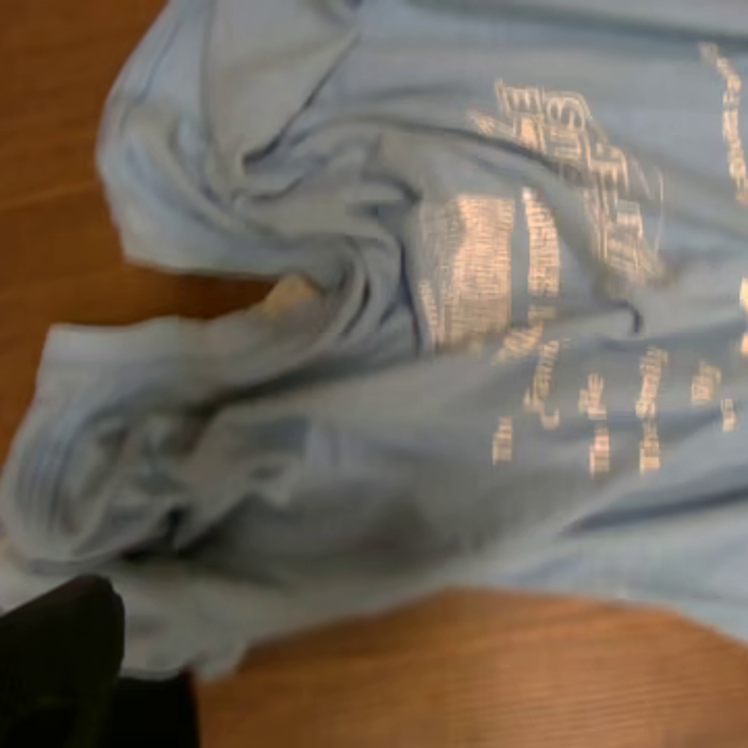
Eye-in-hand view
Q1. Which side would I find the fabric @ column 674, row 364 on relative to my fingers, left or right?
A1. right

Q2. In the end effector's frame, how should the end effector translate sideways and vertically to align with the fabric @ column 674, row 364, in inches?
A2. right: 3.8 inches, then down: 1.9 inches

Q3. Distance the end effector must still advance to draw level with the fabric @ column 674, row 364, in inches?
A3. ~7.4 inches

